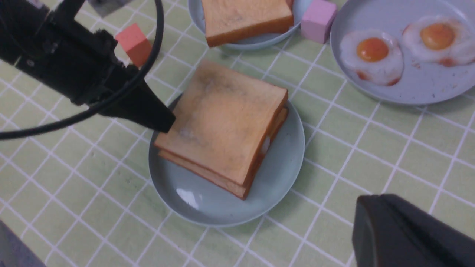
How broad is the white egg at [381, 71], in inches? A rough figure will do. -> 3 inches, roughly.
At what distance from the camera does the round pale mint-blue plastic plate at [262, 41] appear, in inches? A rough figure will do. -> Somewhere near 18 inches.
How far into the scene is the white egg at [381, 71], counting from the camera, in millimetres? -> Its depth is about 410 millimetres.
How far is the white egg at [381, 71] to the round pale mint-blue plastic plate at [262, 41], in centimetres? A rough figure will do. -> I'd say 16 centimetres.
